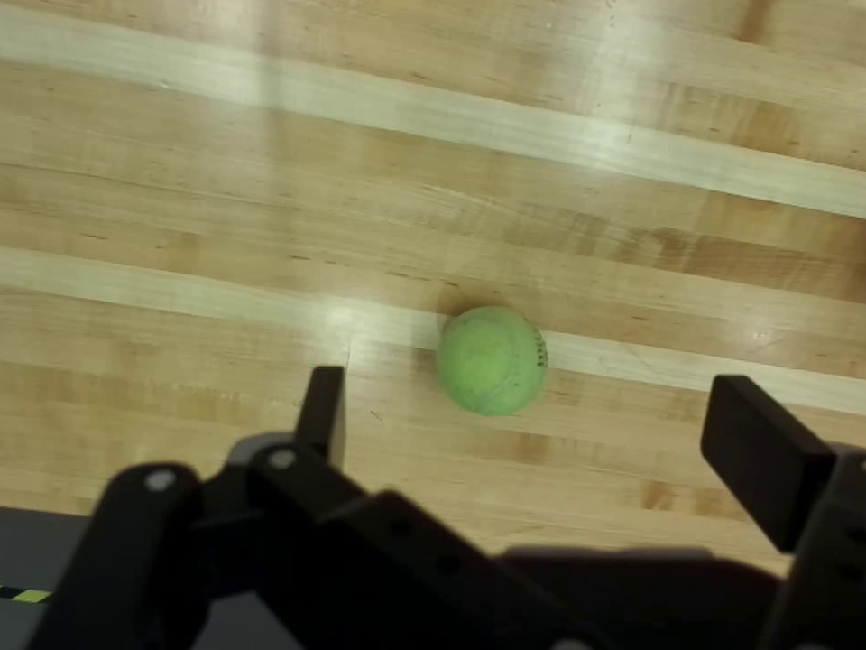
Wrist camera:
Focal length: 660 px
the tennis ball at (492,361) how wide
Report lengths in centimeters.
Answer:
6 centimeters
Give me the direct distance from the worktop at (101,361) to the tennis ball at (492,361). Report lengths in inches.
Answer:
10 inches
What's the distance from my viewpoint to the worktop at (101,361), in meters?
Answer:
0.42 meters
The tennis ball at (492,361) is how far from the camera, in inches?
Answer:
14 inches
